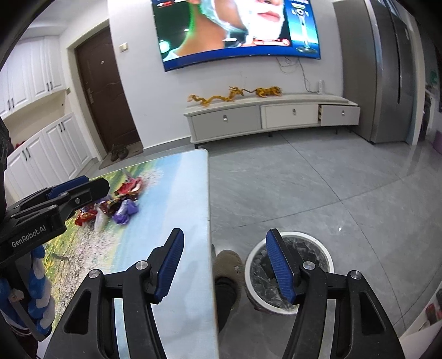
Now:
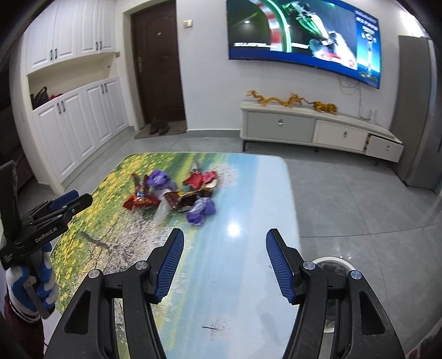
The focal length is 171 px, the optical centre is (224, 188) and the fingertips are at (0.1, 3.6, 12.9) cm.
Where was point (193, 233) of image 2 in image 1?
[121, 231]
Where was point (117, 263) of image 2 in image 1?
[73, 268]
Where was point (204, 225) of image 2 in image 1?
[129, 223]
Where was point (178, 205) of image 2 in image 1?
[108, 211]
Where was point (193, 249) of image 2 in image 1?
[121, 244]
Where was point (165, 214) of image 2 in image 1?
[102, 221]
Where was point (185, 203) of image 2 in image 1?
[115, 209]
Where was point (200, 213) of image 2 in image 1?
[124, 214]
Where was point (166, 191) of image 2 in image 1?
[101, 203]
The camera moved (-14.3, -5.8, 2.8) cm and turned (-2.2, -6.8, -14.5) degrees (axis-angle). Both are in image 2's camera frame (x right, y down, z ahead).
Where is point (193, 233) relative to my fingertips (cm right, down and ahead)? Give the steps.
In image 1: (121, 231)
Lens distortion: too large to triangulate
Depth ≈ 31.7 cm
Right of the camera ≈ -6.0 cm
Down from the camera ≈ 8.7 cm
Offset = (right, down, depth) - fingertips = (-6.0, 8.7, 31.7) - (0.1, 3.6, 12.9) = (-6.1, 5.1, 18.8) cm
Between the fingers? no
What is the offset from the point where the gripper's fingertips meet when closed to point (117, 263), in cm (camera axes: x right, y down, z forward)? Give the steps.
In image 1: (73, 268)
Lens distortion: large, but it has little effect on this depth
Corrected for the turn = (73, 268) rotated by (2.2, 6.8, 14.5) degrees = (95, 220)
Shift in y = 220 - 263 = -43 px
Pixels from centre = 220 - 188 = 32 px
Depth = (focal length · move down - pixels from centre · move ahead) / shift = (171 · (-5.8) - 32 · 2.8) / (-43) = (-991.8 - 89.6) / (-43) = -1081.4 / (-43) = 25.1 cm
Right of the camera ≈ -20.2 cm
Down from the camera ≈ 14.1 cm
Offset = (right, down, depth) - fingertips = (-20.2, 14.1, 25.1) - (0.1, 3.6, 12.9) = (-20.3, 10.5, 12.2) cm
Between the fingers? no
